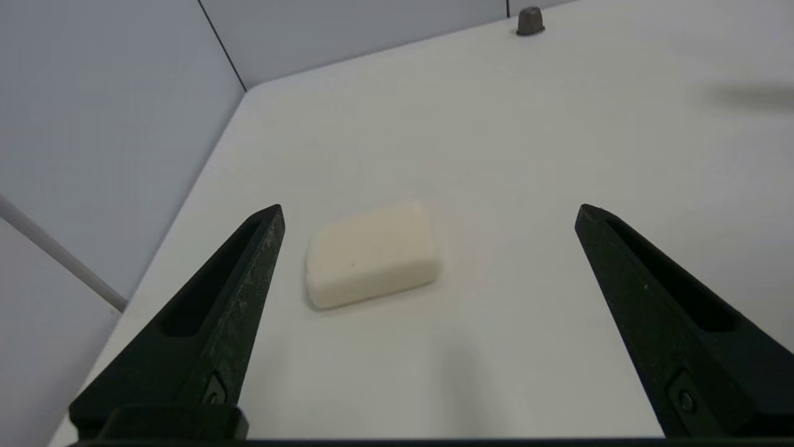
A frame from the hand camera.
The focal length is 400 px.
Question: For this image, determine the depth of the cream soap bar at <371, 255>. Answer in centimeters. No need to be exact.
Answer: 25 cm.

